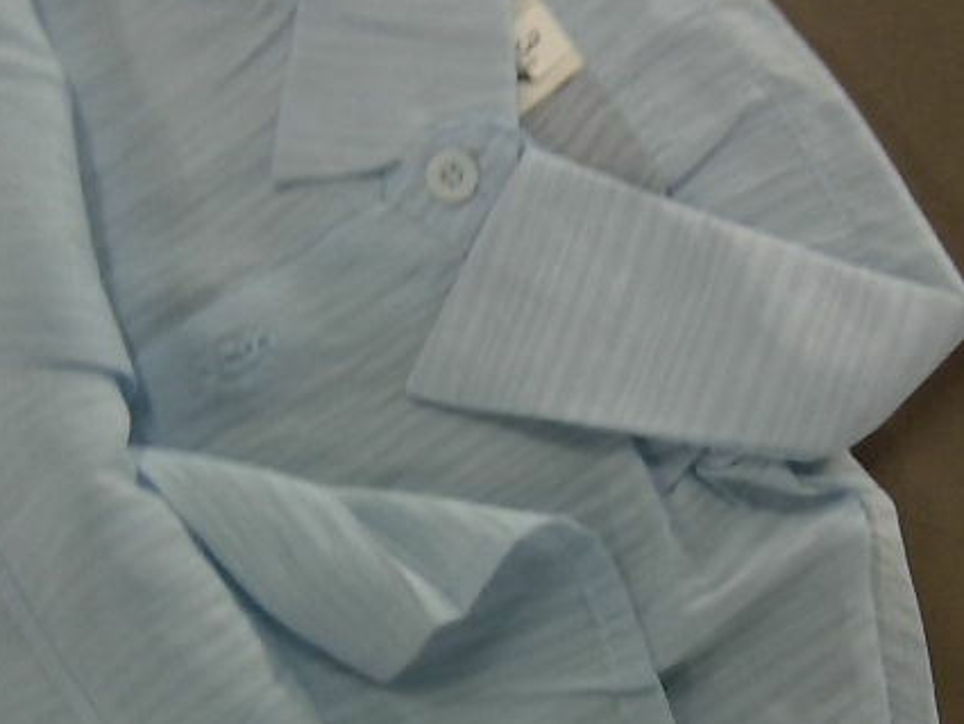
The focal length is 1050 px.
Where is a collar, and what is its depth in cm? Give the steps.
Location: (402, 37)
Opposite edges: (286, 69), (511, 69)
Apparent span = 511 - 286 = 225 px
Real span ~ 5.5 cm
Depth = focal length * real span / apparent span = 1050 * 5.5 / 225 = 25.7 cm
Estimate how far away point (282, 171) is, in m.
0.25
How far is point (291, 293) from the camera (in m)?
0.25
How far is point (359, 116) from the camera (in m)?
0.25
